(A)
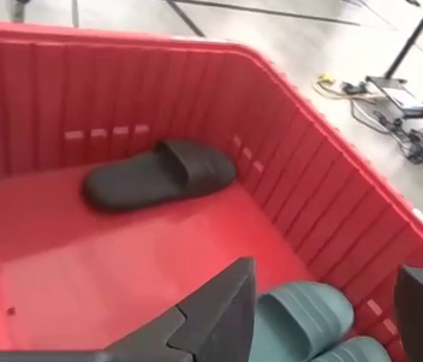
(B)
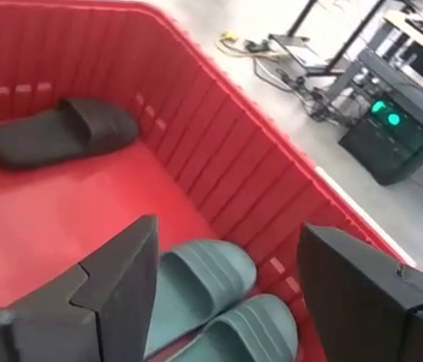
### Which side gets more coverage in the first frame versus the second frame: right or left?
left

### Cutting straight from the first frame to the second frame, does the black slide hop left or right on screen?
left

